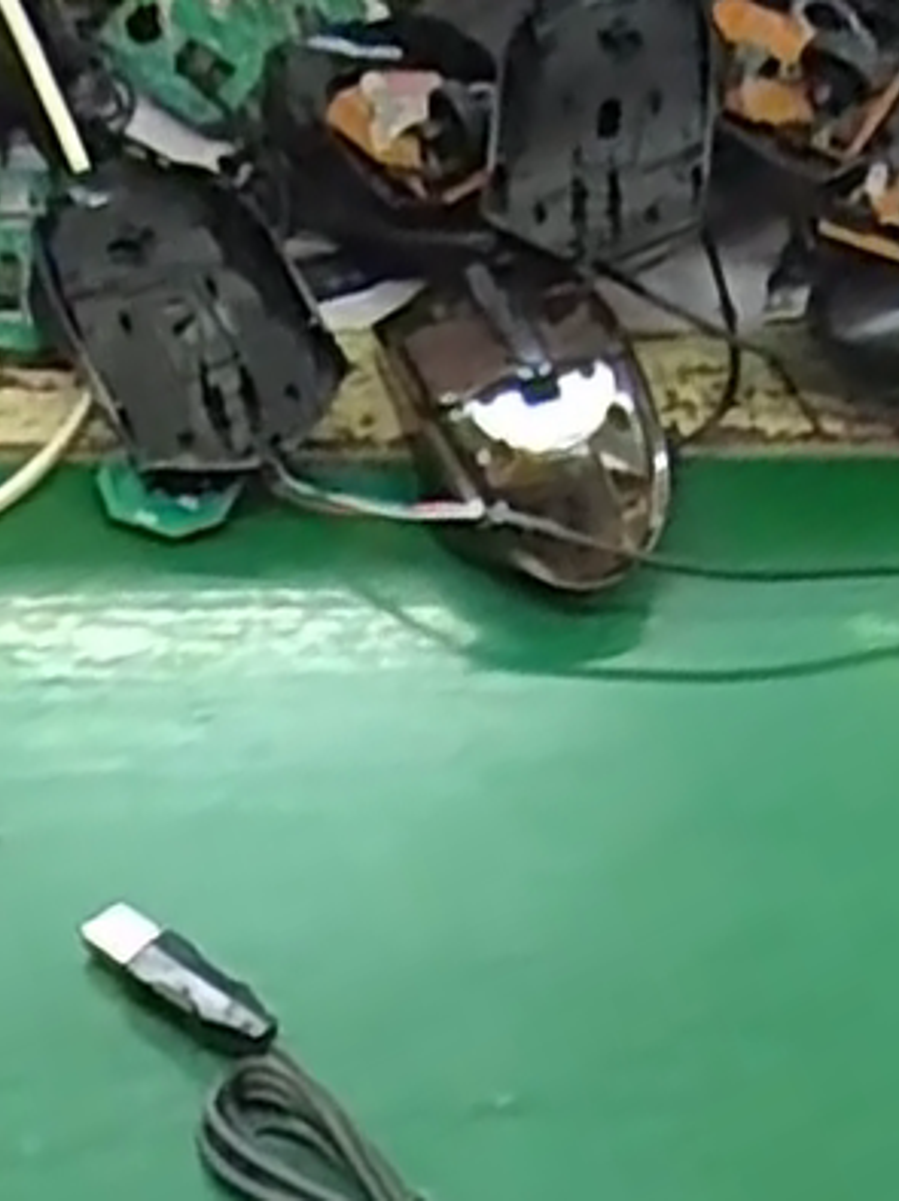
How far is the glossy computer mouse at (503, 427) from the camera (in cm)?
48.9
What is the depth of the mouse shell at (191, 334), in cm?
50.3
